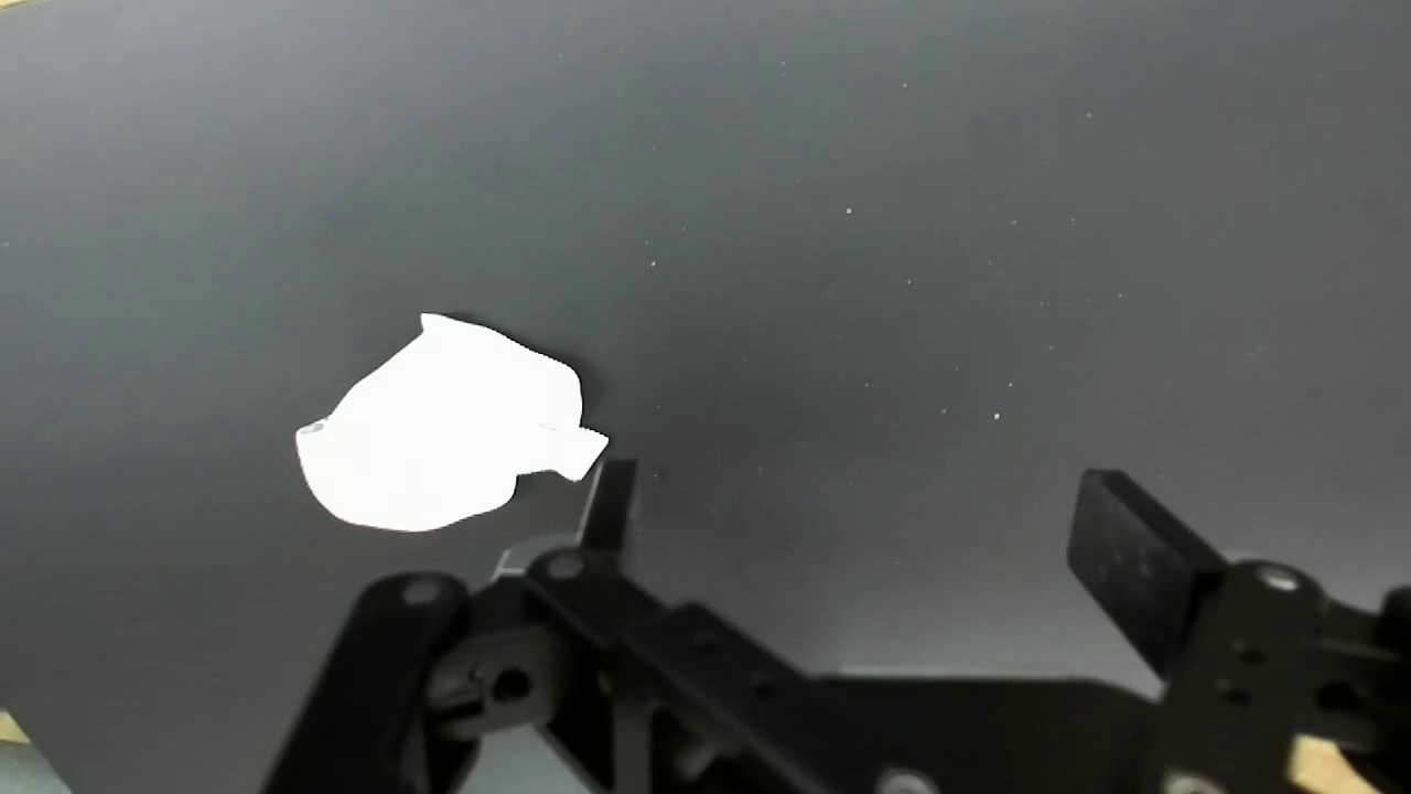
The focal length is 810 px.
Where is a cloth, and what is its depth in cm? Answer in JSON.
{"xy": [441, 426], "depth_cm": 49.3}
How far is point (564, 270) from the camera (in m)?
0.49
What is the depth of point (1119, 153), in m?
0.47
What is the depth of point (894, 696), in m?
0.09
